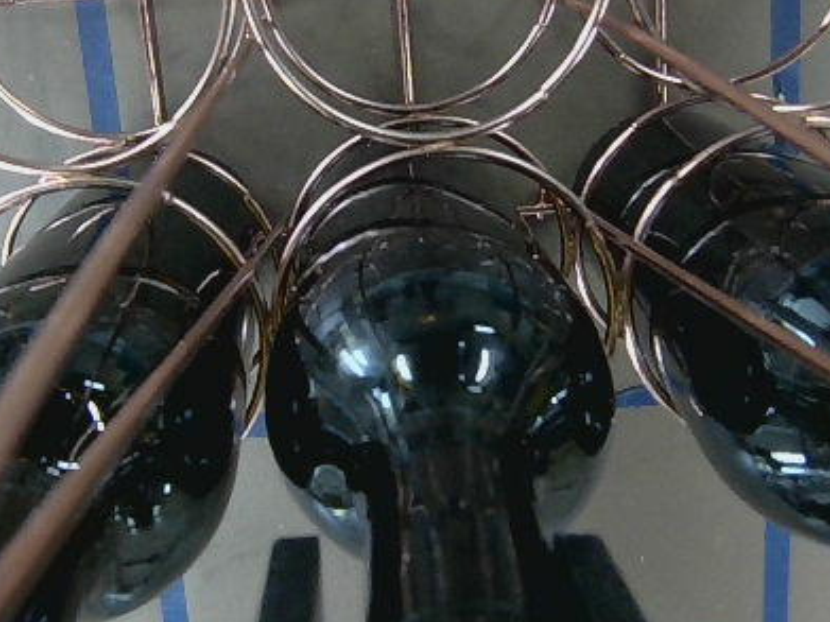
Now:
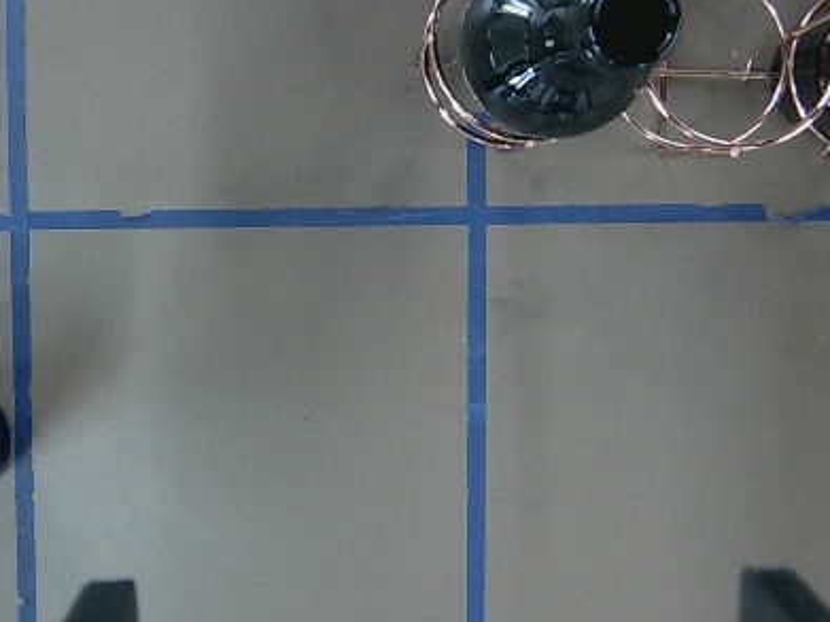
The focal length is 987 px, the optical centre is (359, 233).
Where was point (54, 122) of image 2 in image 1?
out of view
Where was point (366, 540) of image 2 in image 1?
out of view
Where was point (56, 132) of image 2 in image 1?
out of view
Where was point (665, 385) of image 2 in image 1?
out of view
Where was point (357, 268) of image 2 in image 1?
out of view
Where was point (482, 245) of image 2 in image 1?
hidden
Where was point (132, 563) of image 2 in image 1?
out of view
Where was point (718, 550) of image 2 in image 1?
out of view
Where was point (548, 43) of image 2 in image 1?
out of view
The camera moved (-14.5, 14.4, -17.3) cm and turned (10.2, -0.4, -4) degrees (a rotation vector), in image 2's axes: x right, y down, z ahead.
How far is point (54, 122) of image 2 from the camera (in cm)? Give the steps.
Match in image 1: out of view, so can't triangulate
Estimated depth ≈ 52.6 cm
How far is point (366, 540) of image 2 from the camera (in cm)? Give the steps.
Match in image 1: out of view, so can't triangulate
Estimated depth ≈ 53.6 cm
